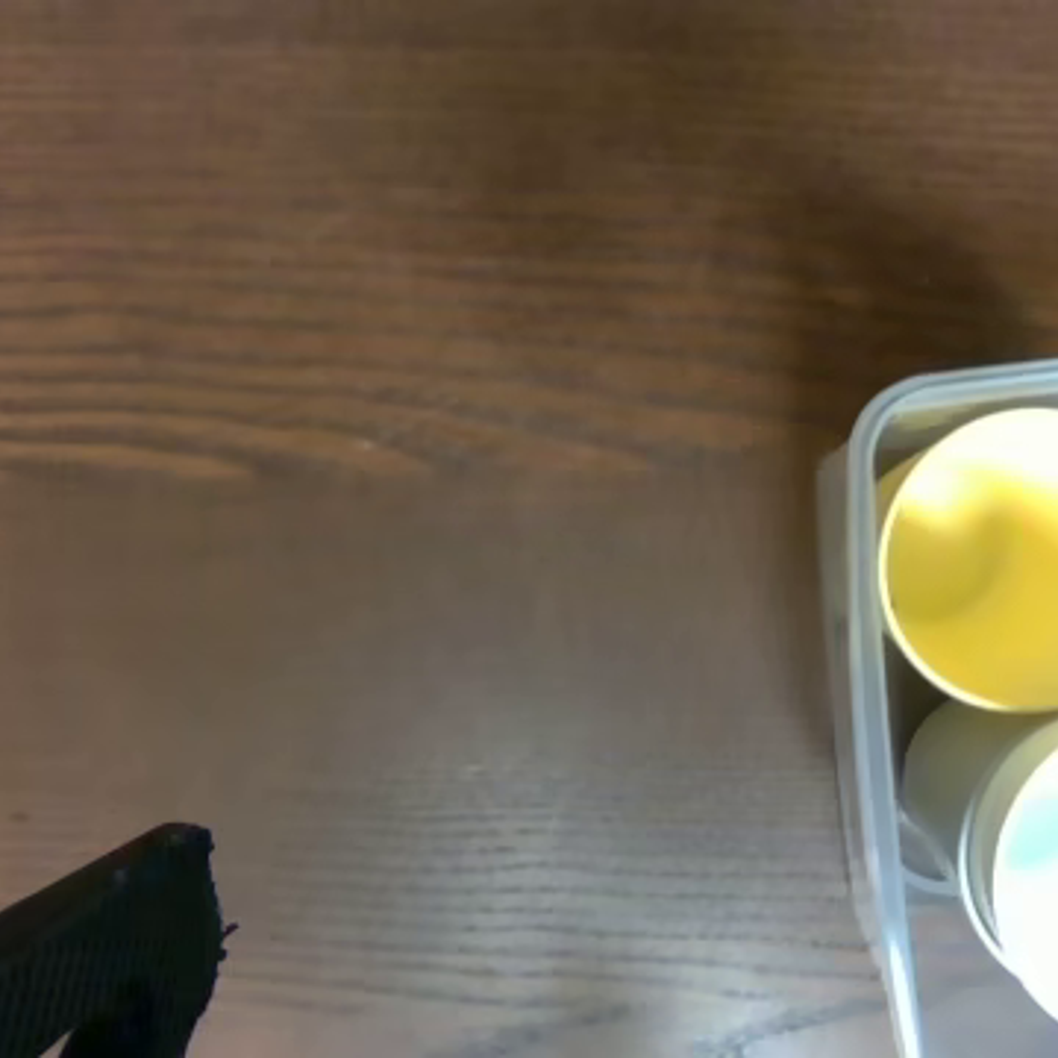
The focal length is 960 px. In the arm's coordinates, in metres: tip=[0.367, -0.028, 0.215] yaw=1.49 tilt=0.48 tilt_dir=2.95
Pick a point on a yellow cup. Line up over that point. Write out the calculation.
Yellow cup: at (1030, 512)
Spot straight below the gripper: (613, 643)
Offset right in the picture ~ 0.127 m
Offset up in the picture ~ 0.043 m
Picture right, in the arm's axes = (cos(yaw), sin(yaw)) = (cos(1.49), sin(1.49)) = (0.081, 0.997)
Picture up, in the arm's axes = (-sin(yaw), cos(yaw)) = (-0.997, 0.081)
Move = offset right * picture right + offset up * picture up = 0.127 * (0.081, 0.997) + 0.043 * (-0.997, 0.081) = (-0.033, 0.130) m
Target = tip + move = (0.367, -0.028) + (-0.033, 0.130) = (0.334, 0.102) m
Length of the move = sqrt((-0.033)**2 + 0.130**2) = 0.134 m
Lined up already (within 0.02 m)? 0.134 >= 0.02, so no
